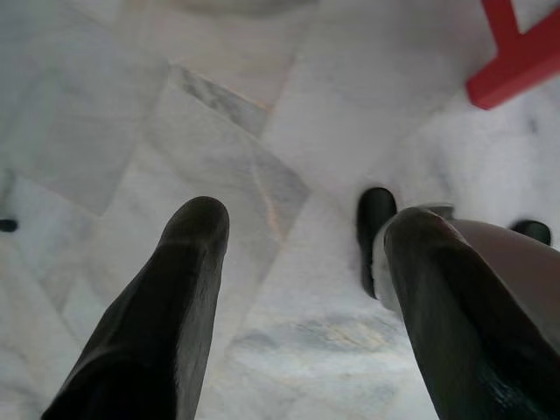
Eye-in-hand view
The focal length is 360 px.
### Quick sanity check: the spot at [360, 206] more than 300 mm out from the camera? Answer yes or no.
yes

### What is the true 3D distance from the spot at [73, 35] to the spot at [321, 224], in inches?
26 in

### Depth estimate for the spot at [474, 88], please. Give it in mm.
574 mm

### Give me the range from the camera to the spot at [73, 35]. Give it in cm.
76 cm

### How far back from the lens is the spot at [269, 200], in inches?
25 in

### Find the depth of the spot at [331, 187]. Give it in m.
0.63 m

